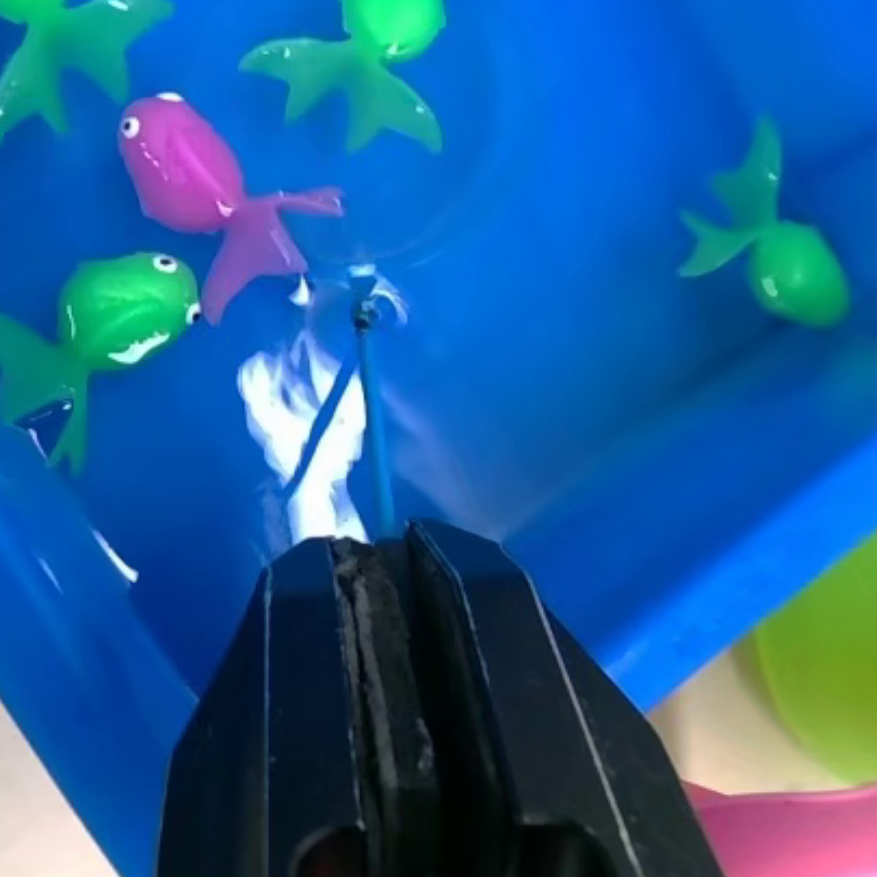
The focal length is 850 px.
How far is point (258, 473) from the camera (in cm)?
15.2
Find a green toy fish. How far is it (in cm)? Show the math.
Pixel: (800, 284)
Opposite edges: (682, 276), (793, 223)
Size in the image = sqrt((793 - 682)^2 + (276 - 223)^2) = 123 px
Real size ≈ 2.5 cm
Distance from the camera = focal length * real size / size in the image = 850 * 2.5 / 123 = 17.3 cm
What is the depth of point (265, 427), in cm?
15.2
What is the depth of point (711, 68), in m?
0.176
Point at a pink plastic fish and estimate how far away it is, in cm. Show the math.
Pixel: (182, 167)
Opposite edges: (178, 96), (285, 274)
Size in the image = sqrt((285 - 178)^2 + (274 - 96)^2) = 208 px
Real size ≈ 3.4 cm
Distance from the camera = focal length * real size / size in the image = 850 * 3.4 / 208 = 13.9 cm
